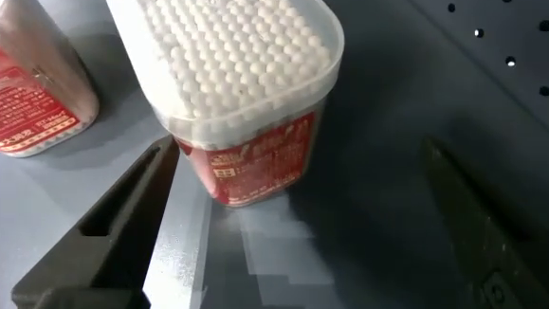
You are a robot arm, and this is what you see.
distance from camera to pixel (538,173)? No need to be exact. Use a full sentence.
Pixel (538,173) sits 0.17 metres from the camera.
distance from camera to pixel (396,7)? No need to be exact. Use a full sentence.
Pixel (396,7) sits 0.21 metres from the camera.
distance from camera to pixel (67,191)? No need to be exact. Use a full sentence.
Pixel (67,191) sits 0.15 metres from the camera.
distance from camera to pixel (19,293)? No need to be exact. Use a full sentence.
Pixel (19,293) sits 0.06 metres from the camera.
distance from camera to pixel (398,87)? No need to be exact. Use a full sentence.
Pixel (398,87) sits 0.19 metres from the camera.
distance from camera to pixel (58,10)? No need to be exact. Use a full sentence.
Pixel (58,10) sits 0.21 metres from the camera.
